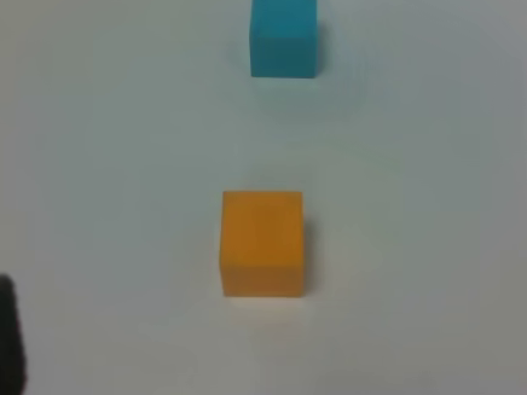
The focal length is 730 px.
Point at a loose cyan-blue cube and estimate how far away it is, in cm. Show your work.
Position in the image: (284, 32)
Opposite edges: (250, 32), (317, 32)
Span in pixels = 317 - 250 = 67 px
Physical span: about 3.5 cm
Distance = focal length * physical span / span in pixels = 730 * 3.5 / 67 = 38.1 cm
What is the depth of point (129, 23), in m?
0.44
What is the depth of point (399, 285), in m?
0.34
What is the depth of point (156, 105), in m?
0.40
